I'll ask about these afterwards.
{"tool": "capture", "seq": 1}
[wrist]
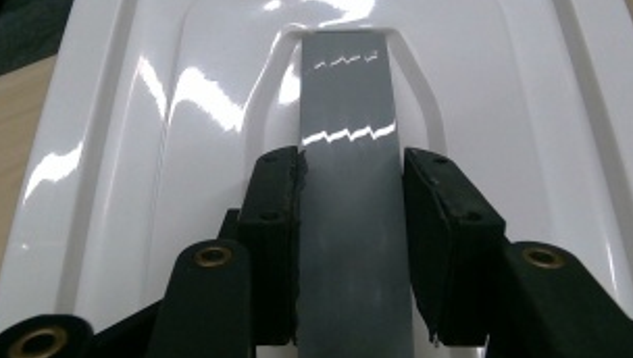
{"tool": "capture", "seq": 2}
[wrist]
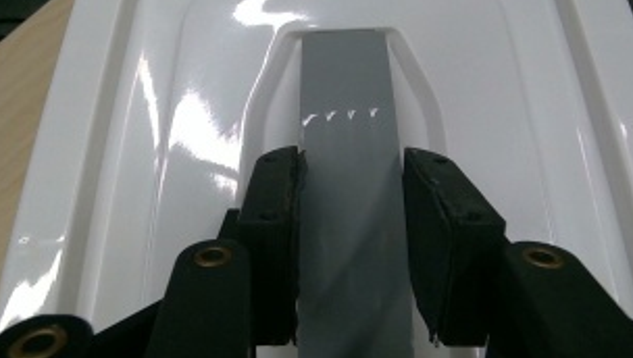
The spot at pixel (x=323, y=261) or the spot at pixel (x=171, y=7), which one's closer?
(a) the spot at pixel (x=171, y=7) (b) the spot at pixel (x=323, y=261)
(b) the spot at pixel (x=323, y=261)
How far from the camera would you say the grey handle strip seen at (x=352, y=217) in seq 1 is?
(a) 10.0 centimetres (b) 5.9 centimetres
(a) 10.0 centimetres
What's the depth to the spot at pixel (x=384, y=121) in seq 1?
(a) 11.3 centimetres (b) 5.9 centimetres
(a) 11.3 centimetres
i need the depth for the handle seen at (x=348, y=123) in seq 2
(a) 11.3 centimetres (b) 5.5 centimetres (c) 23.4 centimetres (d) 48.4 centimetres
(a) 11.3 centimetres
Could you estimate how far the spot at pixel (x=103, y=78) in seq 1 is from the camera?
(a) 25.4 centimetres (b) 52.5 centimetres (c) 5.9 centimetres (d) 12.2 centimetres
(d) 12.2 centimetres
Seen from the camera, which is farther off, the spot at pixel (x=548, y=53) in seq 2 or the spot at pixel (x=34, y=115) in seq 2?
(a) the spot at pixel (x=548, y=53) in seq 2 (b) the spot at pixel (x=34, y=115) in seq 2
(b) the spot at pixel (x=34, y=115) in seq 2
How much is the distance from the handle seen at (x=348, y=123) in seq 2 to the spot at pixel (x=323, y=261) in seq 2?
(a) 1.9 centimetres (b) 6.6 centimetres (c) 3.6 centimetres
(c) 3.6 centimetres
